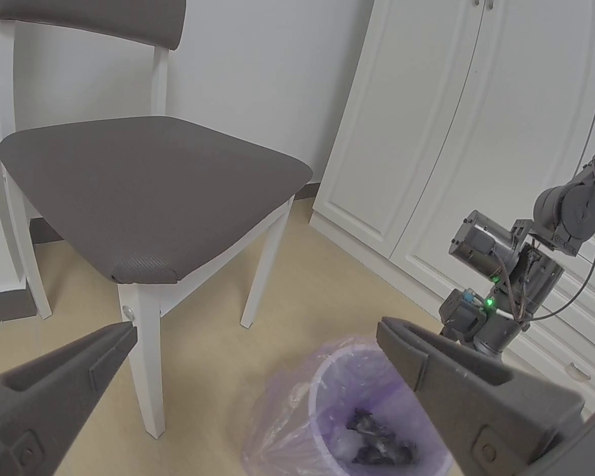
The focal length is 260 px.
closer to camera (the spot at pixel (231,190) vs the spot at pixel (331,65))	the spot at pixel (231,190)
the spot at pixel (226,140)/the spot at pixel (292,273) farther from lens	the spot at pixel (292,273)
sensor-to-spot at pixel (125,342) distance	3.3 inches
extra depth of the spot at pixel (279,106) over the spot at pixel (388,387)	21.7 inches
the spot at pixel (226,140) to the spot at pixel (388,387) straight line	19.9 inches
